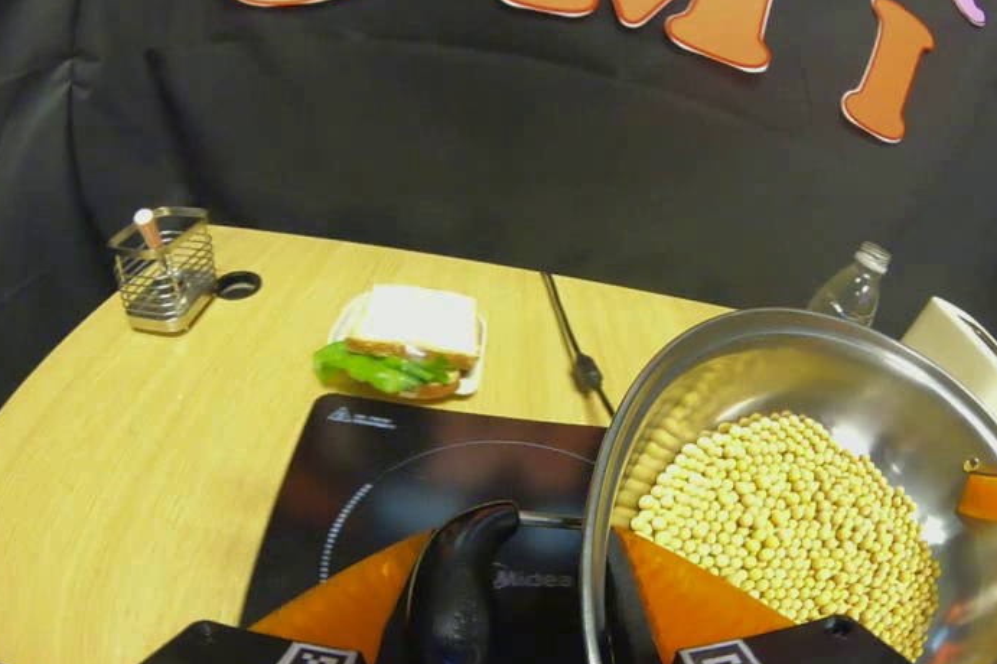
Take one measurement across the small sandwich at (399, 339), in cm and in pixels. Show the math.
True size ≈ 11.1 cm
Opposite edges: (350, 331), (479, 353)
Apparent size = √((479 − 350)² + (353 − 331)²) = 131 px
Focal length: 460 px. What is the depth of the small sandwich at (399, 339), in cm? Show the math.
Distance from the camera = focal length × true size / apparent size = 460 × 11.1 / 131 = 39.0 cm
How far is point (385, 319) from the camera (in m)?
0.397
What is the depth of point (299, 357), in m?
0.386
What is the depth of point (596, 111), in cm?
50.9
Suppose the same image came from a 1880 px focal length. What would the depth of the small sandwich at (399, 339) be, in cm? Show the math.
Distance from the camera = focal length × true size / apparent size = 1880 × 11.1 / 131 = 159.3 cm
